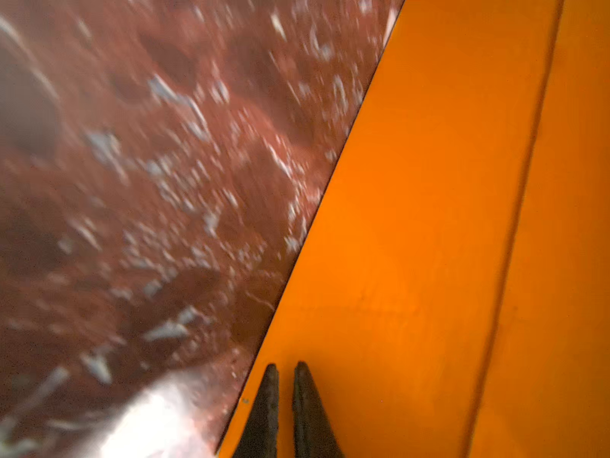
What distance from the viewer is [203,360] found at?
94 millimetres

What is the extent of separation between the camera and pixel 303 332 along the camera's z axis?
109 millimetres

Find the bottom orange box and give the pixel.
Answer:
[415,198]

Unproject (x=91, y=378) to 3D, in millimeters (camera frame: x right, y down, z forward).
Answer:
(-59, 39, 67)

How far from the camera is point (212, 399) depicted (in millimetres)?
100

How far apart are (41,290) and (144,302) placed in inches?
0.95

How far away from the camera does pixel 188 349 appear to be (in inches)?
3.49

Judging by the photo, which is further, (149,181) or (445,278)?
(445,278)

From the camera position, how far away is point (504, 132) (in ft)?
0.361

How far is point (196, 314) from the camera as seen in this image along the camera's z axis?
0.090 metres

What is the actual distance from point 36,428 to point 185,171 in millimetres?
73

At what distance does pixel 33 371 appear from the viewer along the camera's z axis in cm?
5.7

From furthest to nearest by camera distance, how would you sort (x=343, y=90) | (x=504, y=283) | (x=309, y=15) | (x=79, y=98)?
1. (x=343, y=90)
2. (x=309, y=15)
3. (x=504, y=283)
4. (x=79, y=98)

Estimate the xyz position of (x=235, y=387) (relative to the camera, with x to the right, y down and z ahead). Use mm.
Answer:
(-30, 64, 108)

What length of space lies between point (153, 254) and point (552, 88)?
0.161 m

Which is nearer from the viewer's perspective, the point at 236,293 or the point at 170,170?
the point at 170,170

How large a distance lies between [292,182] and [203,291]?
0.059m

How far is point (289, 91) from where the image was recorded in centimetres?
11.0
